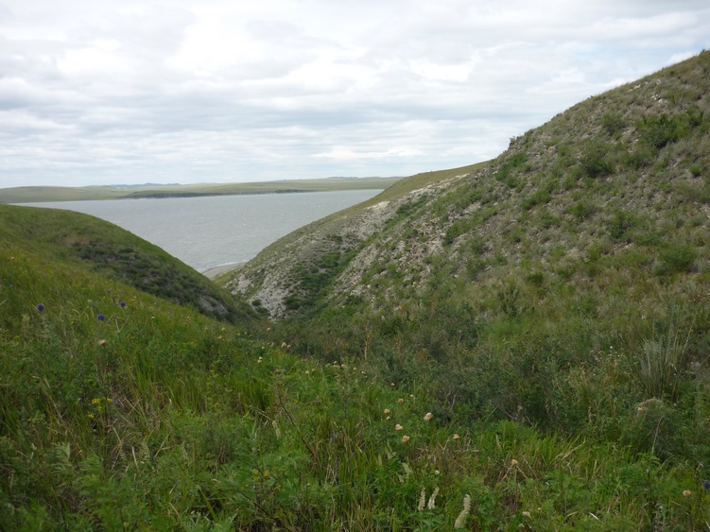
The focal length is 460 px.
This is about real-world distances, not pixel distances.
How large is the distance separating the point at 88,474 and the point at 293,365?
312 cm

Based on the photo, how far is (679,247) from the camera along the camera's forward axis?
39.2 ft

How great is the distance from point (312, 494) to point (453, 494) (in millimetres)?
886

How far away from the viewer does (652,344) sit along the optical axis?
6789 millimetres

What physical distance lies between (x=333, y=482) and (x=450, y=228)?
22.9m

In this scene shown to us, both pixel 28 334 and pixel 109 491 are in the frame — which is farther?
pixel 28 334

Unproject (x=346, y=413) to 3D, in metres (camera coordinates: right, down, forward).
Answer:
(-0.07, 1.21, 3.81)

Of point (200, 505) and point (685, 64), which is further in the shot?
point (685, 64)

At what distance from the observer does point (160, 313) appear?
23.9 ft

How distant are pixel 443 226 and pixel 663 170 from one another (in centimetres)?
1144

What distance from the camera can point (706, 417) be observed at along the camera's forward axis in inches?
205

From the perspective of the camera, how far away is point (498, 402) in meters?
5.50

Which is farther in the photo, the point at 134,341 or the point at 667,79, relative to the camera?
the point at 667,79

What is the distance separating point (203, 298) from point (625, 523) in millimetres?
26371

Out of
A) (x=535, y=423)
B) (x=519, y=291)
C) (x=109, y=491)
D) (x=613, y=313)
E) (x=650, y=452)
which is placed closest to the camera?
(x=109, y=491)

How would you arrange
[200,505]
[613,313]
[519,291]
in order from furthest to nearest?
[519,291] → [613,313] → [200,505]

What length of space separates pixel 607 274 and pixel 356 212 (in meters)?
38.9

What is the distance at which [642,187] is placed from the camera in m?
16.3

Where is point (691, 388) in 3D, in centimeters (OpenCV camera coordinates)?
(446, 163, 616)

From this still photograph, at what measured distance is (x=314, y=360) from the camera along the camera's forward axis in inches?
283

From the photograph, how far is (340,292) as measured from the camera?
3047cm

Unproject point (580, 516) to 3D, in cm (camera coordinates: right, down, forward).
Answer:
(137, 153, 284)

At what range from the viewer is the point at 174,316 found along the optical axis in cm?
741
